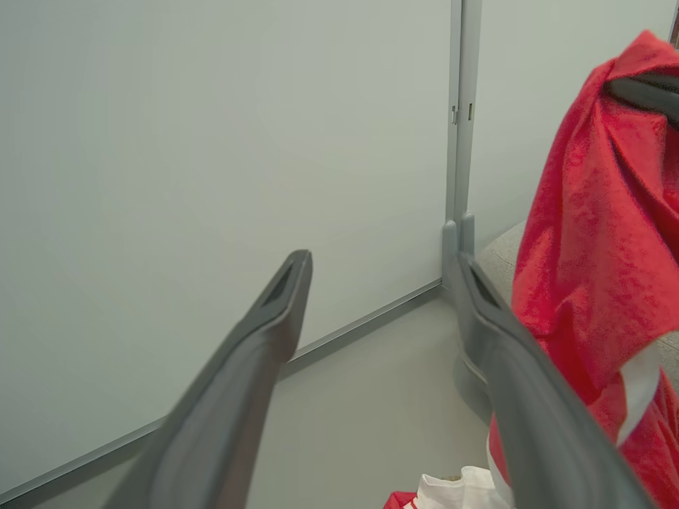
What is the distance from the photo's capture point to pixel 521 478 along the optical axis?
2.35 inches

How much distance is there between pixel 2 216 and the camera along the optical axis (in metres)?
0.421

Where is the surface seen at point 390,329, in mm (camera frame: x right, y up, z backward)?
(131, -185, -855)

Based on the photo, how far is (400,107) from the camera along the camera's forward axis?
627mm

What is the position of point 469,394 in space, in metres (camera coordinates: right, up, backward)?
(0.259, -0.279, -0.668)

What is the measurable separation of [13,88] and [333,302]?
0.574 meters

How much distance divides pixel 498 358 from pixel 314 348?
2.426ft

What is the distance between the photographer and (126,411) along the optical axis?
60.7 centimetres

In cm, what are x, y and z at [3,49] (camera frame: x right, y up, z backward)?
(-34.9, 21.3, -35.6)

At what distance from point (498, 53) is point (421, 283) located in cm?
54.8

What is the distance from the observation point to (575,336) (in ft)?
0.402

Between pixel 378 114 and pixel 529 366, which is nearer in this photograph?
pixel 529 366

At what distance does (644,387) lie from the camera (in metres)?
0.118

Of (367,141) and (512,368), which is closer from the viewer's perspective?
(512,368)

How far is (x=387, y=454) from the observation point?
59.7 centimetres

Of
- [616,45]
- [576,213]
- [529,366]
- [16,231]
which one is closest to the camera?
[529,366]

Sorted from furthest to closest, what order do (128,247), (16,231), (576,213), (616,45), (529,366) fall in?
1. (616,45)
2. (128,247)
3. (16,231)
4. (576,213)
5. (529,366)

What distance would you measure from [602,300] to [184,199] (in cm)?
52.0

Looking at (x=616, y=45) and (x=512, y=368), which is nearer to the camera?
(x=512, y=368)

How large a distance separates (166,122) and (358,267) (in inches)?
17.04

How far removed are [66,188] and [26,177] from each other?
0.129ft

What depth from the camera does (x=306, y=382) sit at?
75.4 cm

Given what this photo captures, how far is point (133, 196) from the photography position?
482 millimetres
